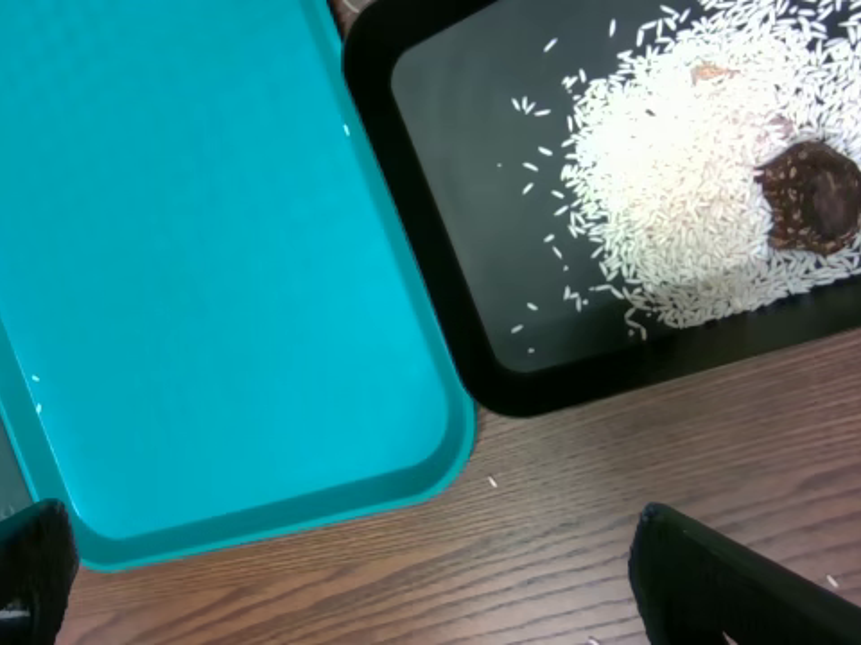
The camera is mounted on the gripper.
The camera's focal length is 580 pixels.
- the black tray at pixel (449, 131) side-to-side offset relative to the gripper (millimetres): right: 45
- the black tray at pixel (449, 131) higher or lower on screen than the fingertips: higher
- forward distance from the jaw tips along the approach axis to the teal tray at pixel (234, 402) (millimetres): 216
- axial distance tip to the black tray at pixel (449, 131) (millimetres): 215
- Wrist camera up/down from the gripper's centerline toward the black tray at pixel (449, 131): up
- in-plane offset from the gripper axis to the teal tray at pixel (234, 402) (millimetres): left: 69 and down: 113
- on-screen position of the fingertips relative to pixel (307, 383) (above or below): below
